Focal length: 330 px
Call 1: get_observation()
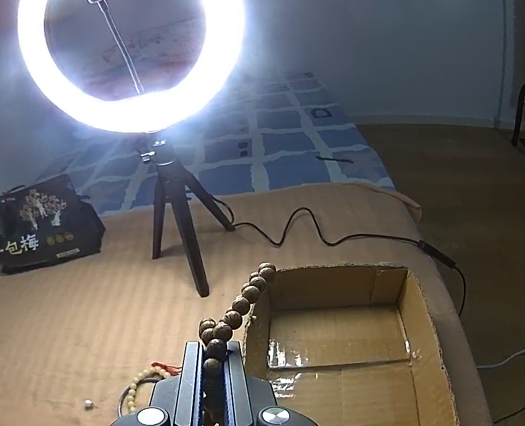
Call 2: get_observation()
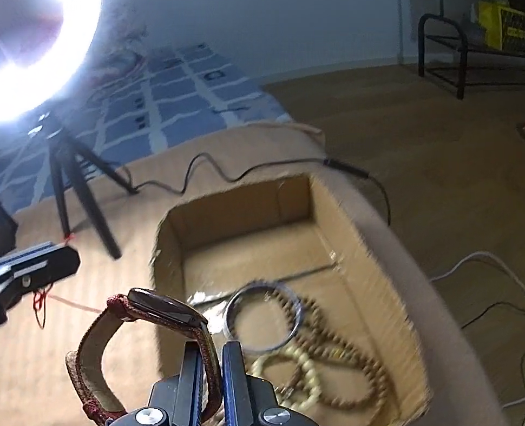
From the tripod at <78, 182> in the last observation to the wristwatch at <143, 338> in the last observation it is 21 cm.
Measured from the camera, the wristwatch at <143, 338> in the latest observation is 29 cm away.
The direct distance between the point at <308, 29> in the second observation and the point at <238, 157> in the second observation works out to 140 cm.
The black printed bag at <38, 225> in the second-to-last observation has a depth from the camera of 48 cm.
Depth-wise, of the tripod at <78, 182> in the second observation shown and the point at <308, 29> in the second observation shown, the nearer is the tripod at <78, 182> in the second observation shown.
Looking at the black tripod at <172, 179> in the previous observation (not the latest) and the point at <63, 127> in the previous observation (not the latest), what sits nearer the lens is the black tripod at <172, 179> in the previous observation (not the latest).
